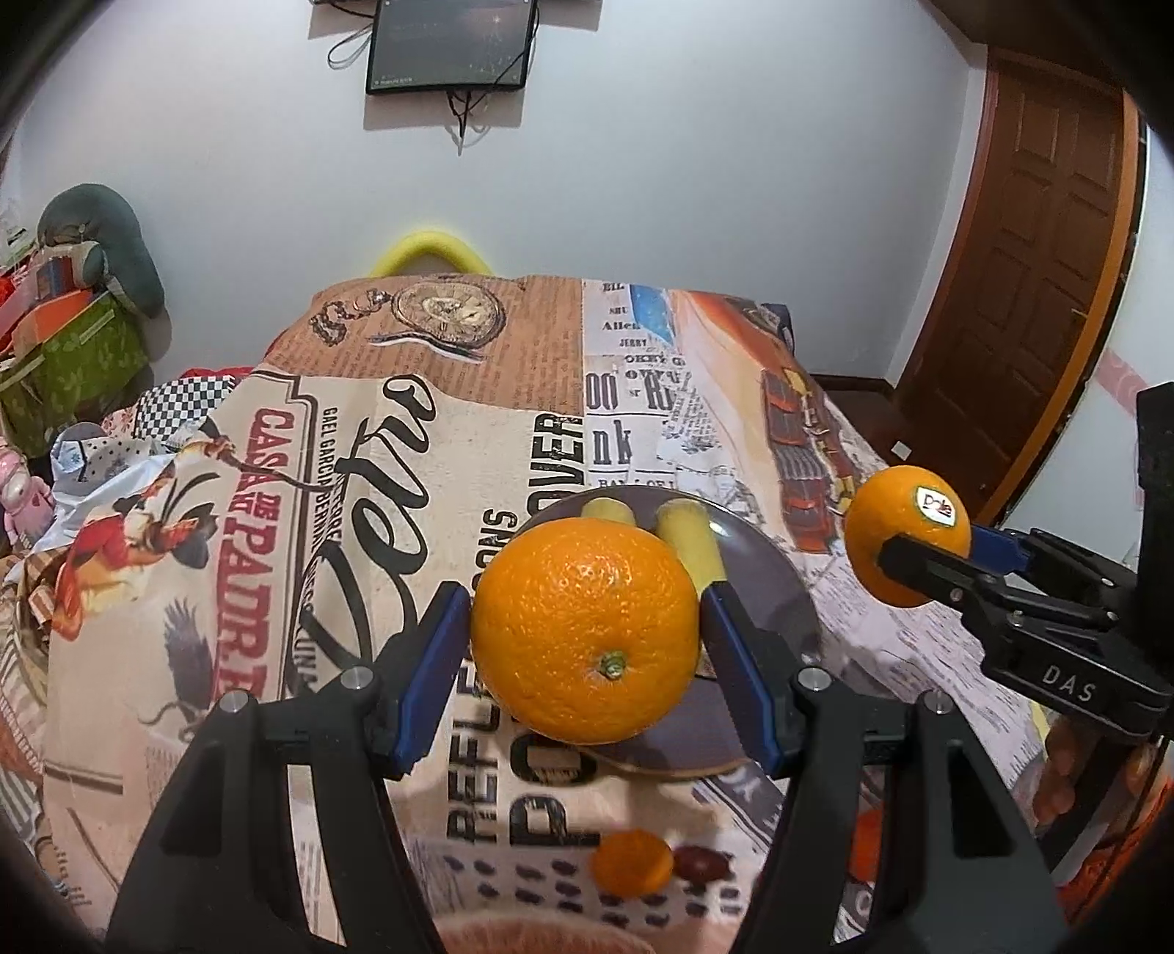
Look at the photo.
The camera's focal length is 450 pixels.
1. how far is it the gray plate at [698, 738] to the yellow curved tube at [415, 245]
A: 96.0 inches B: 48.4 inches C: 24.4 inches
B
